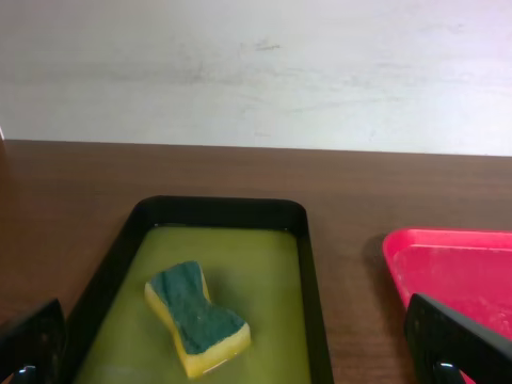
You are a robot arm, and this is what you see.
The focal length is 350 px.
* **TCP correction for the sponge:** left by 2 cm, down by 13 cm
* **the sponge camera depth:** 25 cm
* **the red tray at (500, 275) forward offset from the gripper tips along the approach axis:** 20 cm
* **sideways offset of the red tray from fingertips:** right by 26 cm
